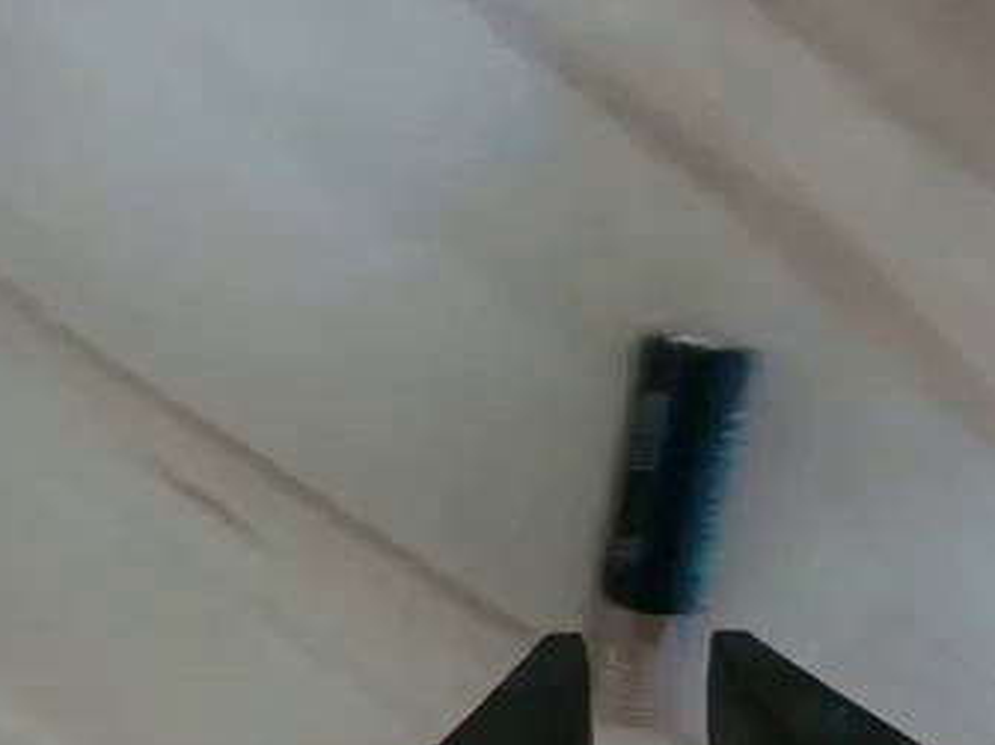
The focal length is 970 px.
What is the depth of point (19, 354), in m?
0.12
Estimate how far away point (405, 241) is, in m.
0.12
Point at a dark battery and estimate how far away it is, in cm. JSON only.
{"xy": [690, 369], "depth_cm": 11.2}
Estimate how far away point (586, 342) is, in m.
0.12
